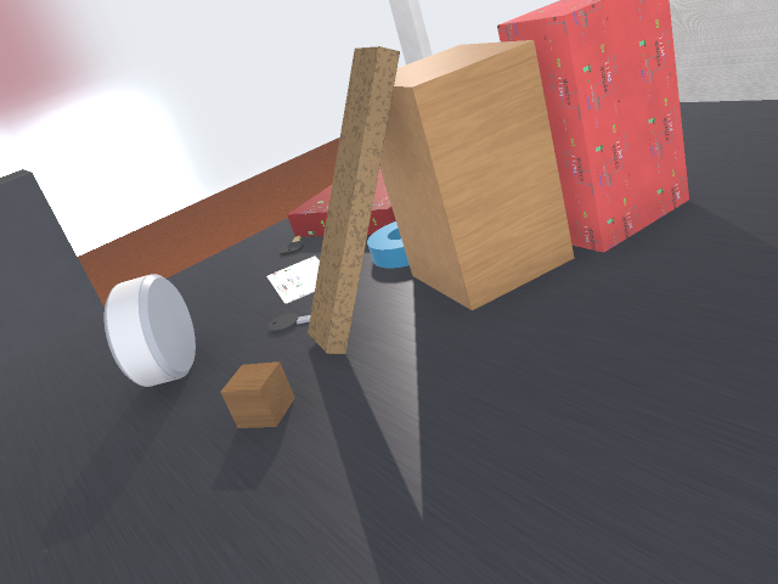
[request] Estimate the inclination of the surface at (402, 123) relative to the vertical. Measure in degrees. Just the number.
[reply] 0
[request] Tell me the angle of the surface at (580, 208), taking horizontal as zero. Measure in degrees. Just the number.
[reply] 90
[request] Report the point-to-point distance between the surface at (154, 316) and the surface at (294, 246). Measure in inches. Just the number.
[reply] 9.9
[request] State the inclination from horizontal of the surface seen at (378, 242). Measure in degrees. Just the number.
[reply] 1
